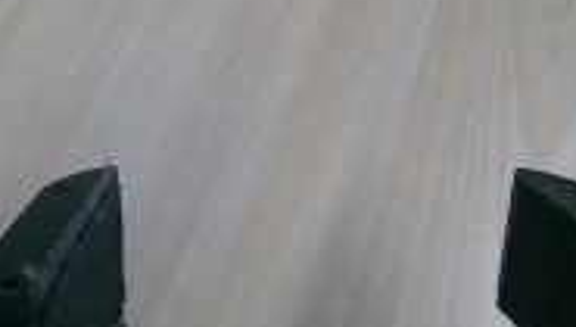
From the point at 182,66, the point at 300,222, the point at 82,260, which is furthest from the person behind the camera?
the point at 182,66

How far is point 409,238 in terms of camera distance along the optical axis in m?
0.169

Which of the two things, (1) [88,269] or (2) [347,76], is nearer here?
(1) [88,269]

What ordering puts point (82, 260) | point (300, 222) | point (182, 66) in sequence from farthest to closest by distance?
point (182, 66), point (300, 222), point (82, 260)

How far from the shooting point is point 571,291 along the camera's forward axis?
0.086m

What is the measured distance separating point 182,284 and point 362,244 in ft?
0.147

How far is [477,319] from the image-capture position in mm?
160

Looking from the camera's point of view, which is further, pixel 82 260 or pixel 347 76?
pixel 347 76

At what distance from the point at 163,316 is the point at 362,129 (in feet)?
0.237

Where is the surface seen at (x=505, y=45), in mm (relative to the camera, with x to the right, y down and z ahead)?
(64, -35, 202)

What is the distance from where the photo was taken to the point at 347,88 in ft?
0.624

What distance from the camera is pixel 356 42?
0.653ft

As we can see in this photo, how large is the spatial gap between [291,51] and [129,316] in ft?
0.288

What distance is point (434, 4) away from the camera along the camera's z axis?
208mm

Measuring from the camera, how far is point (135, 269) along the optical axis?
6.29 inches

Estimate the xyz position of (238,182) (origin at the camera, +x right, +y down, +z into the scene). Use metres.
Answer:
(-0.013, 0.005, 0.173)

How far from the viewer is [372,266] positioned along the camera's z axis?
164 millimetres

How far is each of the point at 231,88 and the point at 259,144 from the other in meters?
0.020

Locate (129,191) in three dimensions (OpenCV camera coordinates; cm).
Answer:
(-4.0, 0.7, 17.0)

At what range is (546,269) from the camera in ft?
0.298

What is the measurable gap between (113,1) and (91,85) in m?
0.031

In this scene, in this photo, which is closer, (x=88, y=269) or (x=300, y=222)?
(x=88, y=269)
